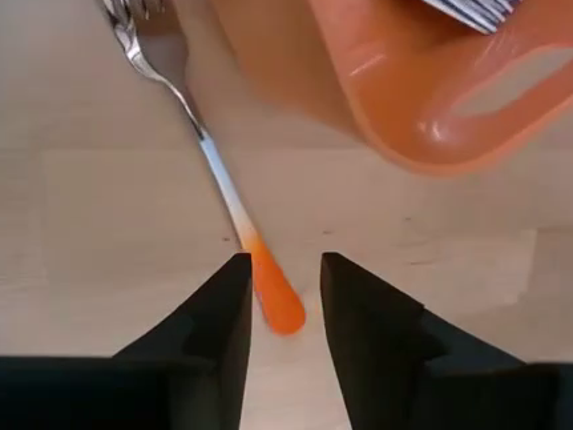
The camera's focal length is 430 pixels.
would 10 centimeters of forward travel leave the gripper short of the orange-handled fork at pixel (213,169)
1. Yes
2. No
2
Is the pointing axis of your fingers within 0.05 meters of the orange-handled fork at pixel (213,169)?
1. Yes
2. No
1
